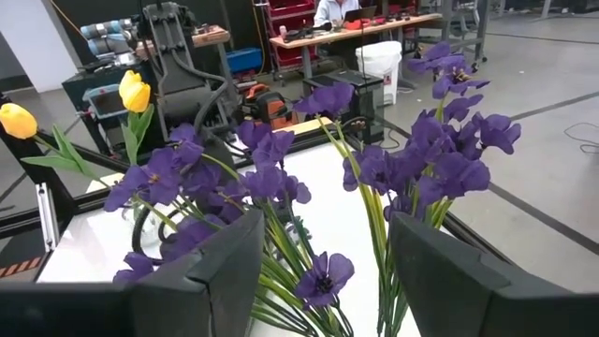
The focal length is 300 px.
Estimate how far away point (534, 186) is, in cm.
185.0
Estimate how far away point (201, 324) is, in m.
0.053
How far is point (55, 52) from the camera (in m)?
4.260
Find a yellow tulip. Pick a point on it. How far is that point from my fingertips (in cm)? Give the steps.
Where the fingertips would meet: pixel (330, 221), depth ≈ 10.9 cm
Yellow tulip: pixel (20, 123), depth ≈ 38.6 cm
Forward = object depth - fingertip depth = 38.6 - 10.9 = 27.7 cm
Right of the fingertips ≈ -37.4 cm
Down from the fingertips ≈ -7.9 cm
Straight-line distance = √(forward² + right² + down²) = √(27.7² + (-37.4)² + (-7.9)²) = 47.2 cm
